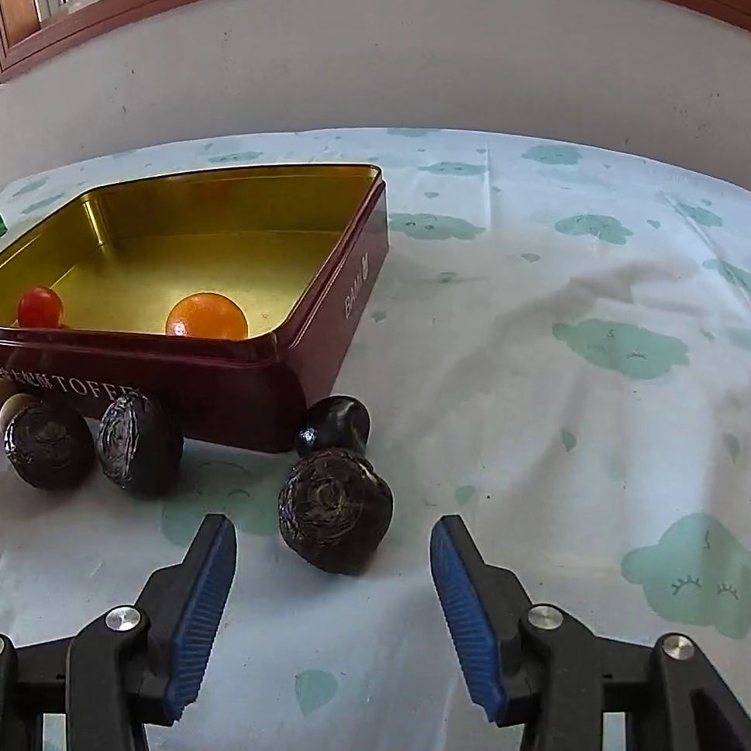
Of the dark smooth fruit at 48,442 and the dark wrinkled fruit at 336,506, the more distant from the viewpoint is the dark smooth fruit.
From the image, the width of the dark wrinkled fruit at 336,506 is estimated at 3.3 centimeters.
